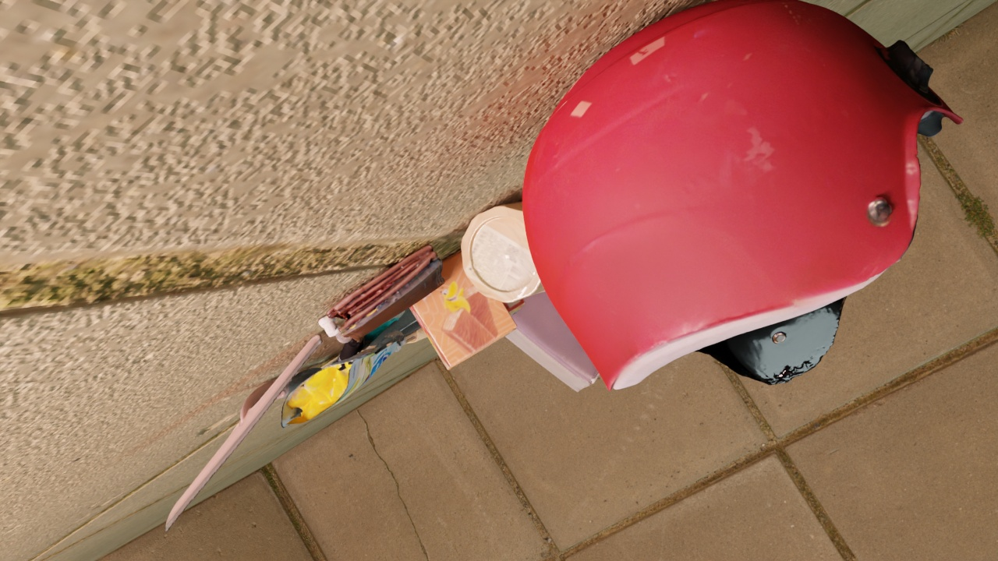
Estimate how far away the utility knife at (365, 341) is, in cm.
85.6
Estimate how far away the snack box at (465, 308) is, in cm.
73.2
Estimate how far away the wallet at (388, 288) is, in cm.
61.9
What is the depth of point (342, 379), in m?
0.753
